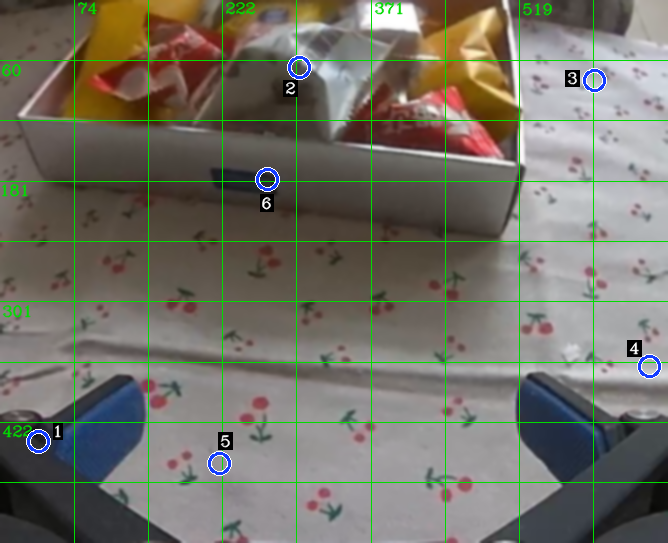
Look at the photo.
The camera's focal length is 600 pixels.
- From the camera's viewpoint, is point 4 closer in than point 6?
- yes
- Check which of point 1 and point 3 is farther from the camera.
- point 3
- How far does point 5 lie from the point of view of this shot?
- around 21.2 centimeters
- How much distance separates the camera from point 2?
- around 24.8 centimeters
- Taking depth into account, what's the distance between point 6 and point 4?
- around 19.3 centimeters
